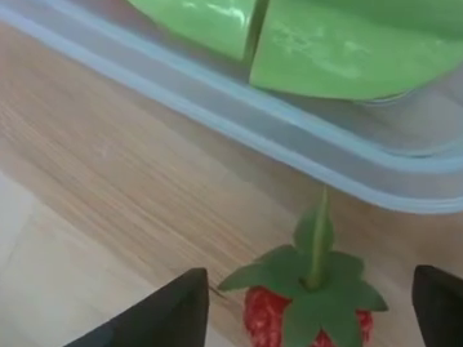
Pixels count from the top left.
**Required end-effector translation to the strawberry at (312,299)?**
It's 1 mm left, 2 mm down and 6 mm back.

